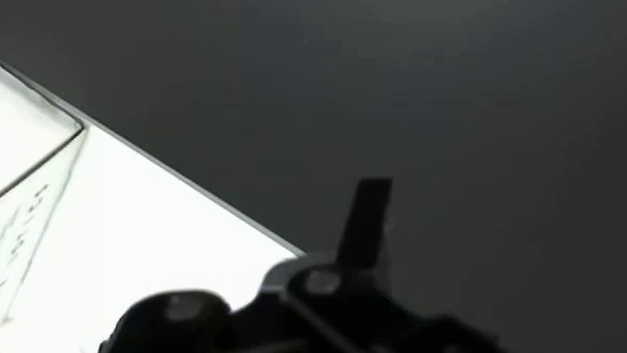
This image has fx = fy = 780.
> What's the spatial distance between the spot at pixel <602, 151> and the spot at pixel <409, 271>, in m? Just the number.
0.184
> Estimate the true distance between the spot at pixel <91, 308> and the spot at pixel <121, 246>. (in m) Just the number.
0.107
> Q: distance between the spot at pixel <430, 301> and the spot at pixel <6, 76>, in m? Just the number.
0.356
